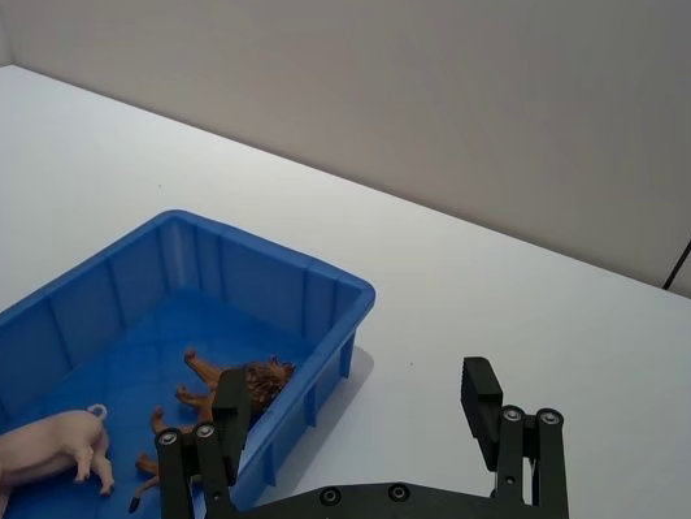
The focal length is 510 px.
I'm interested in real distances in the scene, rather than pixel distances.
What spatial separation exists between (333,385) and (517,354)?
0.501 ft

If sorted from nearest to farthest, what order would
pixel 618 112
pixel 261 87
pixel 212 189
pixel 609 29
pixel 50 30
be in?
pixel 609 29
pixel 618 112
pixel 212 189
pixel 261 87
pixel 50 30

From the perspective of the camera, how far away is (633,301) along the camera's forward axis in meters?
0.467

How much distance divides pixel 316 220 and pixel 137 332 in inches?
8.55

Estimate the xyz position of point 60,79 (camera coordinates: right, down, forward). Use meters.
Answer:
(-0.441, -0.277, 0.774)

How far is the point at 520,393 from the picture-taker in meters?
0.371

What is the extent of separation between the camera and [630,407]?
14.51 inches

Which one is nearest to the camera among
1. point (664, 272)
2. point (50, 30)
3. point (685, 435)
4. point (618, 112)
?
point (685, 435)

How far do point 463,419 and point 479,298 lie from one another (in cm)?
13.2

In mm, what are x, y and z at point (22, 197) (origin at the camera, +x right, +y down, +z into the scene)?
(-330, -64, 514)

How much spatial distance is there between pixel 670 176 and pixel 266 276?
0.356m

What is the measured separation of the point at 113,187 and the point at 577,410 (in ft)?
1.591

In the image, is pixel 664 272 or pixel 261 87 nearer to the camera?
pixel 664 272

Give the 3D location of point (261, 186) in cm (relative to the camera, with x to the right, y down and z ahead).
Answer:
(-9.4, -8.2, 57.2)

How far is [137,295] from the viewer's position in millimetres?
378

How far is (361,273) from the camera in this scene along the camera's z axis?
46.4 centimetres

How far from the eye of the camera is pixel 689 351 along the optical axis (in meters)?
0.420

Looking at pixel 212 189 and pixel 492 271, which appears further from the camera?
pixel 212 189

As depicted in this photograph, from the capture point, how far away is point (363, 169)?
59.6 centimetres

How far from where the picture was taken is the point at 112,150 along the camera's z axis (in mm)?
608

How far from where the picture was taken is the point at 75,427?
28.5cm

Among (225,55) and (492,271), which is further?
(225,55)

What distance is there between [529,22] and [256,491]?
418mm
